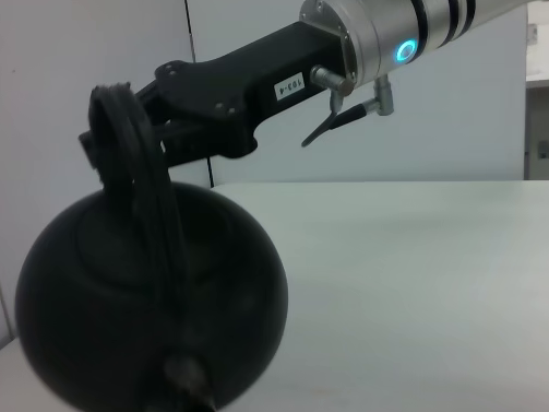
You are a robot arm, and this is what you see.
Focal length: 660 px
Operator: i need the depth for point x=354, y=148
Robot: about 34.0 inches
Operator: i need the depth for point x=416, y=259
Robot: about 24.3 inches
Operator: i need the depth for point x=46, y=12
Robot: about 24.3 inches
Operator: i need the depth for the teapot at x=130, y=310
Robot: about 11.3 inches
Operator: i need the depth for the handle at x=144, y=180
Robot: about 10.9 inches
Operator: i need the depth for point x=482, y=384
Robot: about 16.8 inches
Operator: Depth estimate for point x=361, y=409, please.
Robot: about 16.3 inches
Operator: Can you see whether point x=35, y=33 or point x=198, y=10 is farther from the camera?
Robot: point x=198, y=10
